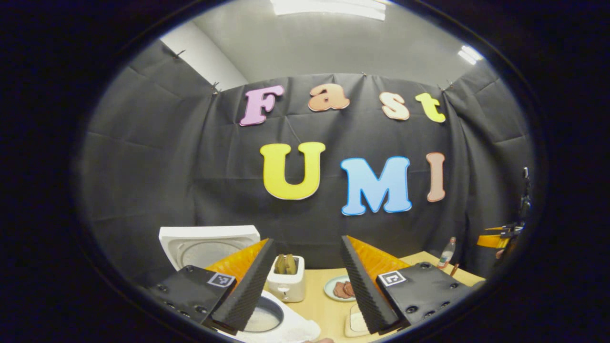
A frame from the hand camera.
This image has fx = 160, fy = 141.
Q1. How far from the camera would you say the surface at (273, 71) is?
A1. 192.6cm

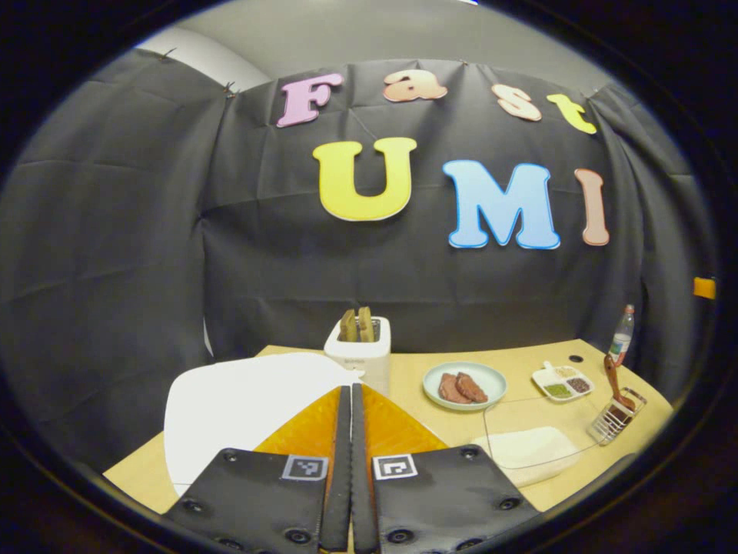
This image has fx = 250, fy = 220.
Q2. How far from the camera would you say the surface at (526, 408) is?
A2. 41.1cm

